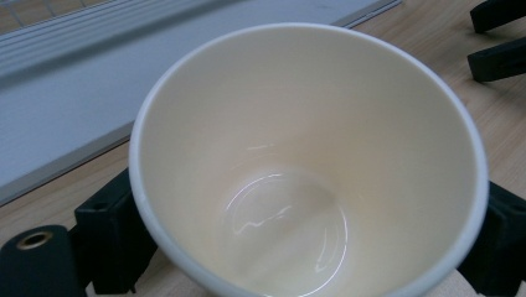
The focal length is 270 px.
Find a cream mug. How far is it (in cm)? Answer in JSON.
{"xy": [309, 170], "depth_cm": 12.6}
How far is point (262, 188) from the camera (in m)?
0.125
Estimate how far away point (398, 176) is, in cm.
8.8
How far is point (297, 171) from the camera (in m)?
0.128
